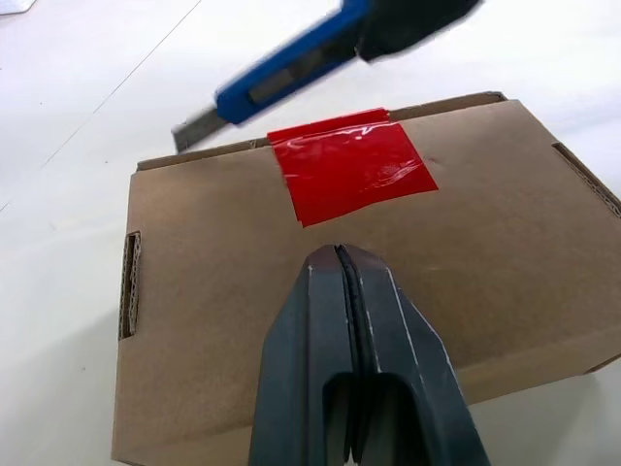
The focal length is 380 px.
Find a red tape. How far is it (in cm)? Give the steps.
Location: (343, 164)
Edges: (285, 180), (411, 144)
Apparent size = √((411 − 285)² + (180 − 144)²) = 131 px
Actual size ≈ 5.0 cm
Distance = focal length × actual size / apparent size = 380 × 5.0 / 131 = 14.5 cm
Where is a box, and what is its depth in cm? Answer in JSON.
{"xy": [506, 254], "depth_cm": 10.8}
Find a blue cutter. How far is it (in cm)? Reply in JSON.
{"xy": [370, 29], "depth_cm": 12.3}
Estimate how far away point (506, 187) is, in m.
0.126
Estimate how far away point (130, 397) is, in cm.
8.9
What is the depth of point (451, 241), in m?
0.112
